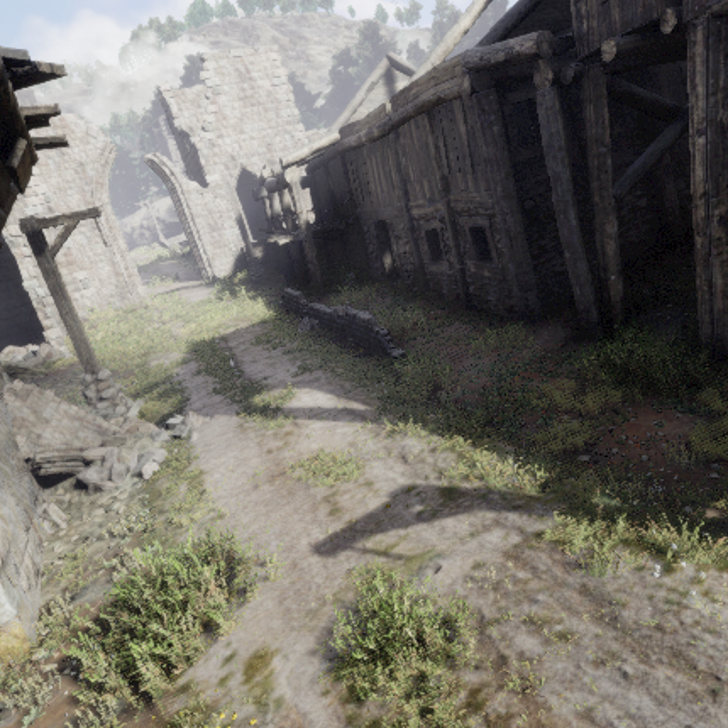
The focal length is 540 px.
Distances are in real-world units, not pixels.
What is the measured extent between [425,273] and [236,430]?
840 centimetres

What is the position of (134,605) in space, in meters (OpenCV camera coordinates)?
(-2.27, 2.40, 5.76)

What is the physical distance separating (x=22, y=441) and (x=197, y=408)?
318cm

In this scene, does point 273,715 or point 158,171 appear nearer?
point 273,715

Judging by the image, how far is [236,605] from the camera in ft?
18.9

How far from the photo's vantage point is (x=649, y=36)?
26.2 ft

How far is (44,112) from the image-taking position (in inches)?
336

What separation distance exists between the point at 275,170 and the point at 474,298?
1127 cm

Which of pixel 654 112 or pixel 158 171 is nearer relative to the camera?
pixel 654 112

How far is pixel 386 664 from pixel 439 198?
1213cm

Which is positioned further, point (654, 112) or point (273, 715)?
point (654, 112)

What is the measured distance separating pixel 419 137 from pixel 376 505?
10816 millimetres

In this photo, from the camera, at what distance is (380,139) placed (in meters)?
16.7

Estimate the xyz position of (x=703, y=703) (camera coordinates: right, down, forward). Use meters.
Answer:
(2.30, 2.29, 3.54)

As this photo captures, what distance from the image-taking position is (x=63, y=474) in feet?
34.7

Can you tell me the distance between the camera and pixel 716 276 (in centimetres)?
773

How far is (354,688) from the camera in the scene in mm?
4565

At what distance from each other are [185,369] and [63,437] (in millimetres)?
5065

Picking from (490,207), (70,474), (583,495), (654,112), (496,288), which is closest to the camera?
(583,495)

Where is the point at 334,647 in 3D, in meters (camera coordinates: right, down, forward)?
(-0.24, 2.55, 5.03)

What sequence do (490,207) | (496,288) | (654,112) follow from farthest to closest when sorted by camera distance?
(496,288) > (490,207) > (654,112)

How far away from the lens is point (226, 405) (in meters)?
12.0

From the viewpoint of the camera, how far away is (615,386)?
27.2 feet
